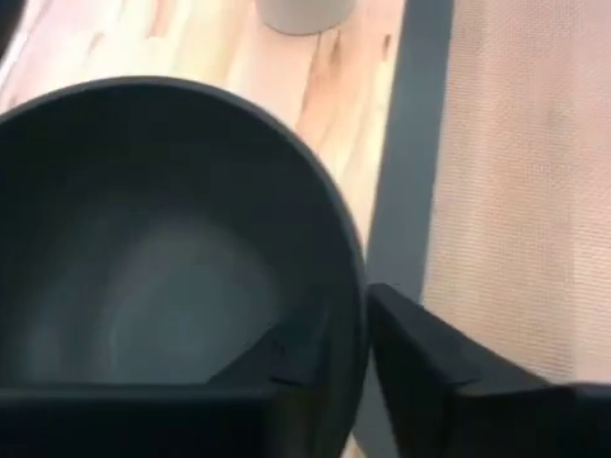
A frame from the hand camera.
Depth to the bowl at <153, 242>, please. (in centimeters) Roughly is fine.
15 centimeters or so.
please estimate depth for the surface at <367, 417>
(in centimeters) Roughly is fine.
16 centimeters.
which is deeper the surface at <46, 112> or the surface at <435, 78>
The surface at <435, 78>.
